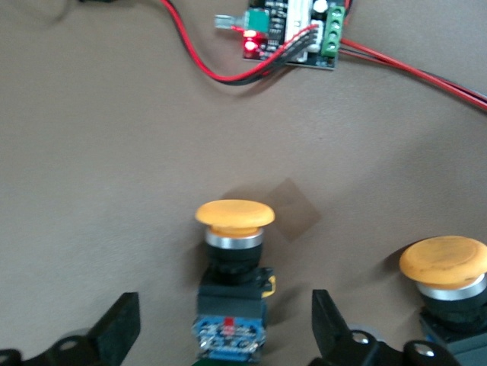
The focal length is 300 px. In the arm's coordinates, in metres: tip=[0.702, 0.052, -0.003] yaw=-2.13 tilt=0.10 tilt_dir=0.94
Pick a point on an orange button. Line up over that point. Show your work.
Orange button: at (233, 277)
Spot straight below the gripper: (227, 298)
Error right in the image ≈ 0.006 m
Error up in the image ≈ 0.018 m
Image right, in the arm's axes = (cos(yaw), sin(yaw)) = (cos(-2.13), sin(-2.13)) = (-0.531, -0.848)
Image up, in the arm's axes = (-sin(yaw), cos(yaw)) = (0.848, -0.531)
Move = error right × image right + error up × image up = 0.006 × (-0.531, -0.848) + 0.018 × (0.848, -0.531) = (0.012, -0.015) m
New position = tip + move = (0.702, 0.052) + (0.012, -0.015) = (0.714, 0.037) m
Length of the move = √(0.012² + (-0.015)²) = 0.019 m
Lined up before moving (within 0.02 m)? 0.019 < 0.02, so yes
